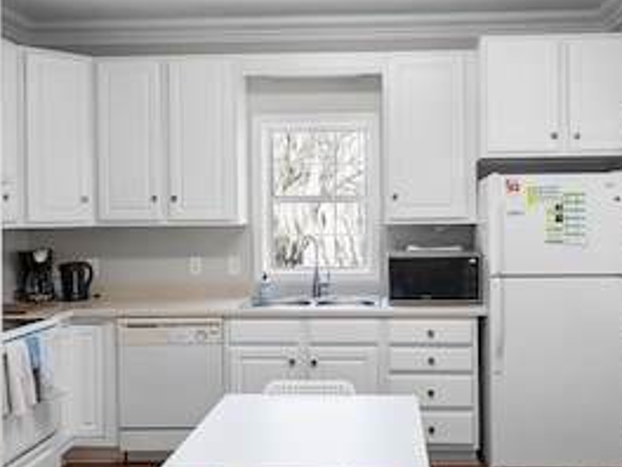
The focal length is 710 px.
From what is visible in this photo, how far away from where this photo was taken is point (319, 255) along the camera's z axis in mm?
4797

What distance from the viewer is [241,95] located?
4602 millimetres

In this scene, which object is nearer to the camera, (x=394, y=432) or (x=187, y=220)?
(x=394, y=432)

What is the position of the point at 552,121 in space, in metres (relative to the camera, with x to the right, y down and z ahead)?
(1.39, -0.64, 4.01)

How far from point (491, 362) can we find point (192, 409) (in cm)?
174

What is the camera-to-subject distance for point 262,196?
4821mm

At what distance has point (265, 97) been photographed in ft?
15.8

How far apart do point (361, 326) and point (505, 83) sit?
162 cm

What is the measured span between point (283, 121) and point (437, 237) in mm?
1275

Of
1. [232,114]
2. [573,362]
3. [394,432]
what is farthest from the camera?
[232,114]

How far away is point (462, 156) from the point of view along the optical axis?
4.31m

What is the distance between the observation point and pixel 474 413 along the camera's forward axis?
13.2 feet

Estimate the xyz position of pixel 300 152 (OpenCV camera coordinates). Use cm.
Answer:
(-6, -54, 482)

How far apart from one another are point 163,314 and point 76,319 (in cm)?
51

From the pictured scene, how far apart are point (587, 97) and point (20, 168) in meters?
3.31

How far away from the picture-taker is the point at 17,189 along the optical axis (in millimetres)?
4285

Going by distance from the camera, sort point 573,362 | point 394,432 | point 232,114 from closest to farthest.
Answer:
point 394,432 → point 573,362 → point 232,114

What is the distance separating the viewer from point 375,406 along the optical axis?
2593mm

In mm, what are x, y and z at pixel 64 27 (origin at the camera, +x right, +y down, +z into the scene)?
(-1583, -1334, 4772)

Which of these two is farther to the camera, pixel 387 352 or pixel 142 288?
pixel 142 288

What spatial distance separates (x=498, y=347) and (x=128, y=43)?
3048 millimetres

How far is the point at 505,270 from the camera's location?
3828mm
